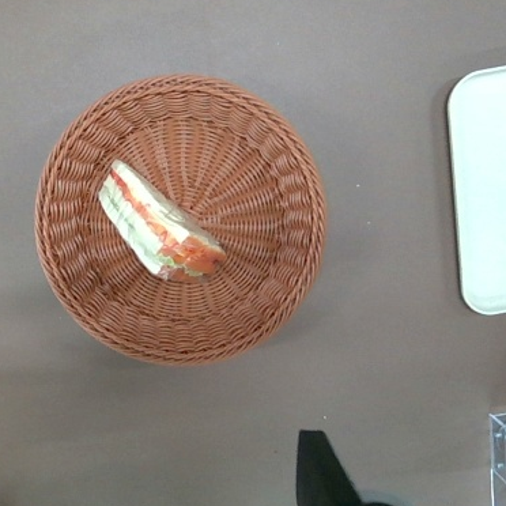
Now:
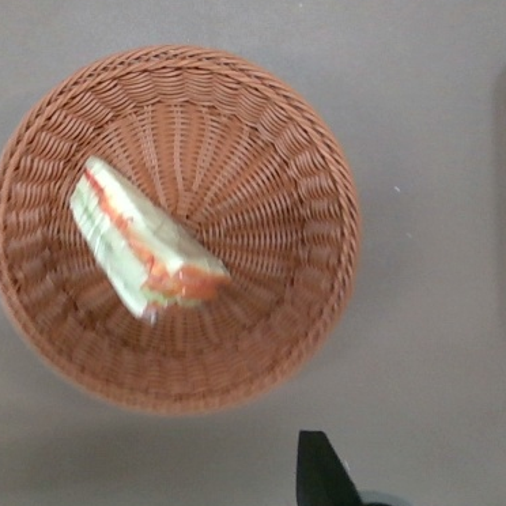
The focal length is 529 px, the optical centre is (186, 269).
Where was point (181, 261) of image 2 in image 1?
[187, 234]
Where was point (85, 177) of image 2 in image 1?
[110, 176]
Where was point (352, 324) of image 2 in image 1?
[325, 296]
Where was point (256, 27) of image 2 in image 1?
[244, 60]
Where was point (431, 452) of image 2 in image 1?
[394, 405]
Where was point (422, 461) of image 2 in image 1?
[386, 413]
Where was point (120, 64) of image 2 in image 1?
[140, 89]
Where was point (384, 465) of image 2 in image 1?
[355, 417]
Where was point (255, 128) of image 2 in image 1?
[243, 138]
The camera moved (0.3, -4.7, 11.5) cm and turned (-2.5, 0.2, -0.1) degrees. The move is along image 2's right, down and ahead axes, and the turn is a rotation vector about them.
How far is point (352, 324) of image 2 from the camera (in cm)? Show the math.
In image 1: (325, 296)
Lens distortion: small
Corrected for the turn = (325, 296) rotated by (2.5, -0.2, 0.1) degrees = (323, 273)
Shift in y = 273 − 324 = -51 px
Pixels from centre = 273 − 269 = 4 px
Depth = (focal length × move down − pixels from centre × move ahead) ÷ shift = (529 × (-4.7) − 4 × 11.5) ÷ (-51) = (-2486.3 − 46) ÷ (-51) = -2532.3 ÷ (-51) = 49.7 cm
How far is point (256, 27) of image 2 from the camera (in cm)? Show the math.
In image 1: (244, 60)
Lens distortion: small
Corrected for the turn = (244, 60) rotated by (2.5, -0.2, 0.1) degrees = (244, 33)
Shift in x = 244 − 256 = -12 px
Pixels from centre = 244 − 186 = 58 px
Depth = (focal length × move right − pixels from centre × move ahead) ÷ shift = (529 × 0.3 − 58 × 11.5) ÷ (-12) = (158.7 − 667) ÷ (-12) = -508.3 ÷ (-12) = 42.4 cm
